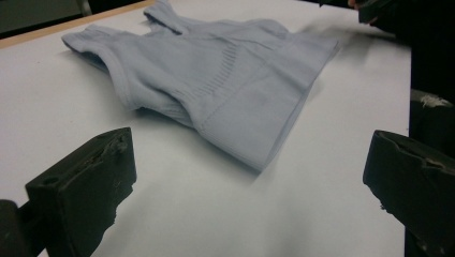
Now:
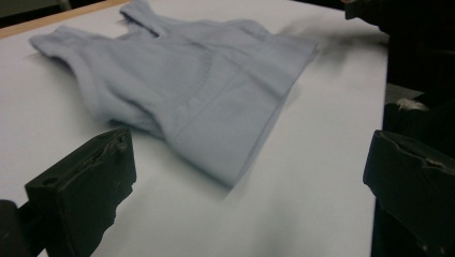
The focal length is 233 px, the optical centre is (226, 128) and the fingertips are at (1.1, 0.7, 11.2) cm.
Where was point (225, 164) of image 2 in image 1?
[253, 150]
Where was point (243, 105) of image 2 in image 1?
[267, 96]
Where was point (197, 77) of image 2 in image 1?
[222, 69]
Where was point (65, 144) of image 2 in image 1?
[96, 130]
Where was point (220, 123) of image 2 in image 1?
[246, 112]
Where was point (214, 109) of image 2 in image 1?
[239, 99]
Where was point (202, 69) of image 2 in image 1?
[226, 61]
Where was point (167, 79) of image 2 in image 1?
[193, 71]
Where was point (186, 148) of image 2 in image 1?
[213, 134]
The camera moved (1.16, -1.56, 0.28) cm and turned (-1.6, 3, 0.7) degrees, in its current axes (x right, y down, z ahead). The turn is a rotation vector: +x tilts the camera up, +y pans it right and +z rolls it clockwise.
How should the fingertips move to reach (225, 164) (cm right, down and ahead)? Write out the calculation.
Same point in image 1: (253, 150)
Lens distortion: small
Without the rotation = (253, 150) rotated by (1.6, -3, -0.7) degrees = (241, 143)
Shift in y = 143 − 164 = -21 px
Pixels from centre = 143 − 128 = 15 px
Depth = (focal length × move down − pixels from centre × move ahead) ÷ shift = (233 × (-1.56) − 15 × 0.28) ÷ (-21) = (-363.48 − 4.2) ÷ (-21) = -367.68 ÷ (-21) = 17.5 cm
Right of the camera = (x − centre x) × depth ÷ focal length = (225 − 226) × 17.5 ÷ 233 = -0.1 cm
Down from the camera = (y − centre y) × depth ÷ focal length = (164 − 128) × 17.5 ÷ 233 = 2.7 cm
From the fingertips = (right, down, depth) − fingertips = (-0.1, 2.7, 17.5) − (1.1, 0.7, 11.2) = (-1.2, 2.0, 6.3) cm
Between the fingers? no
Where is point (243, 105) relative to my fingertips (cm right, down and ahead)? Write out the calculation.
Same point in image 1: (267, 96)
Lens distortion: small
Without the rotation = (267, 96) rotated by (1.6, -3, -0.7) degrees = (254, 89)
Shift in y = 89 − 105 = -16 px
Pixels from centre = 89 − 128 = -39 px
Depth = (focal length × move down − pixels from centre × move ahead) ÷ shift = (233 × (-1.56) − (-39) × 0.28) ÷ (-16) = (-363.48 − (-10.92)) ÷ (-16) = -352.56 ÷ (-16) = 22.0 cm
Right of the camera = (x − centre x) × depth ÷ focal length = (243 − 226) × 22.0 ÷ 233 = 1.6 cm
Down from the camera = (y − centre y) × depth ÷ focal length = (105 − 128) × 22.0 ÷ 233 = -2.2 cm
From the fingertips = (right, down, depth) − fingertips = (1.6, -2.2, 22.0) − (1.1, 0.7, 11.2) = (0.5, -2.9, 10.8) cm
Between the fingers? no
